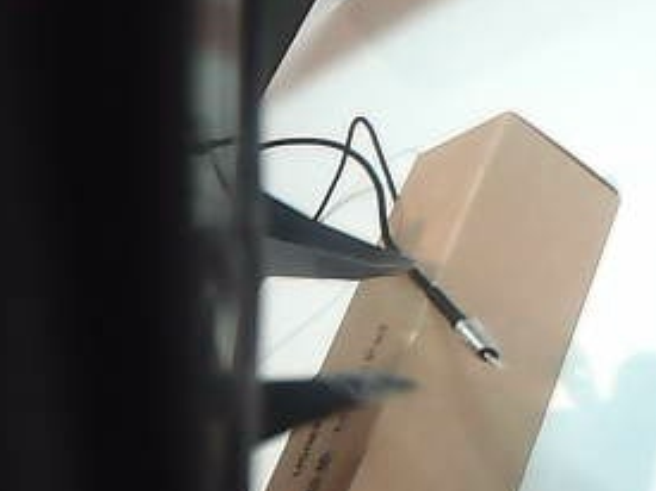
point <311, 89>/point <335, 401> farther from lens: point <311, 89>
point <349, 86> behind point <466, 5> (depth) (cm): 12.3
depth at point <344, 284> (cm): 66.6
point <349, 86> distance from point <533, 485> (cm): 55.0
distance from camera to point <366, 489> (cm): 38.9
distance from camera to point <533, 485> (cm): 40.5
